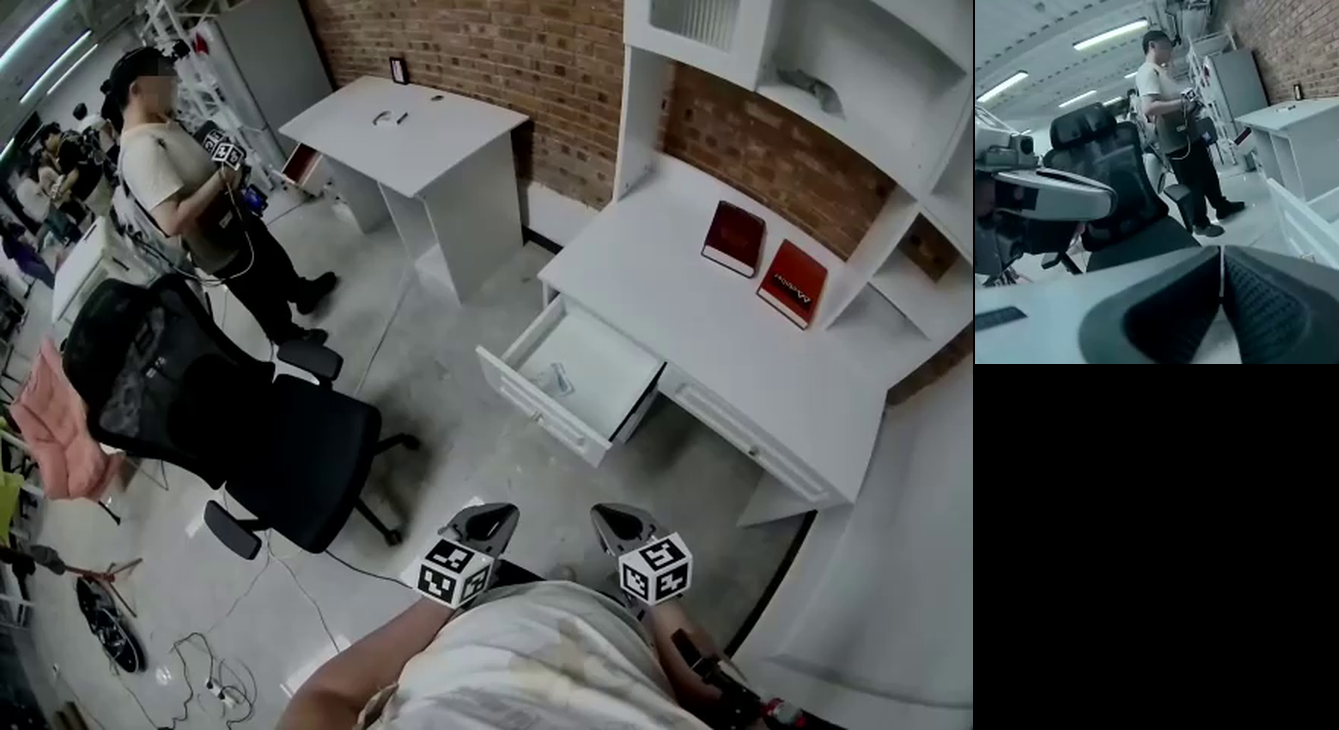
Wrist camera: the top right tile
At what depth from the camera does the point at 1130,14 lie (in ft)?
9.516

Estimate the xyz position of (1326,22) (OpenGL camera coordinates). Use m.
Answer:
(1.003, 0.972, -0.857)

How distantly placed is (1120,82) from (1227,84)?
99.81 inches

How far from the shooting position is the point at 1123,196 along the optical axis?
1.201m

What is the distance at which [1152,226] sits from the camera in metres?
1.250

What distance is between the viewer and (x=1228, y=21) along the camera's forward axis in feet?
8.201

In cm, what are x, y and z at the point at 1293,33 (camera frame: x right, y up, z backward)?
(102.4, 116.9, -125.0)

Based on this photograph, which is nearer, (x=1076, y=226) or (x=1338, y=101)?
(x=1076, y=226)

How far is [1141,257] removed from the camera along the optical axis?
1.003 meters

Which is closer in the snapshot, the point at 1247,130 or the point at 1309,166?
the point at 1309,166

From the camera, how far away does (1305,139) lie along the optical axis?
3.209 feet

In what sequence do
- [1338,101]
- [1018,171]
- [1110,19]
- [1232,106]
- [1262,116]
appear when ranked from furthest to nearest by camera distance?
[1110,19] > [1232,106] > [1262,116] > [1338,101] > [1018,171]

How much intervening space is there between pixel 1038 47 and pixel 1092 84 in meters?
1.399

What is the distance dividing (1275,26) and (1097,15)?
2.418 metres

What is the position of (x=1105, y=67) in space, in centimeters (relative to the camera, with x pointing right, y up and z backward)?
(-109.9, 216.3, -406.1)

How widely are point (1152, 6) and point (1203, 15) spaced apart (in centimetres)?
90.7

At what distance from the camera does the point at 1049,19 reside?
255.8 centimetres

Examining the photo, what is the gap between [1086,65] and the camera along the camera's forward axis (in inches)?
160.27

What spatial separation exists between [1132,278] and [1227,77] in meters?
2.632

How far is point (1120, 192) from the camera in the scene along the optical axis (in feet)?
3.926

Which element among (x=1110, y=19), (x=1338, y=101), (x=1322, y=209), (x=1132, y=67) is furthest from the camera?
(x=1132, y=67)

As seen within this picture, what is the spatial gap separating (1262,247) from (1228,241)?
0.943 feet

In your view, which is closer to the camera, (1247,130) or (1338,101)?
(1338,101)
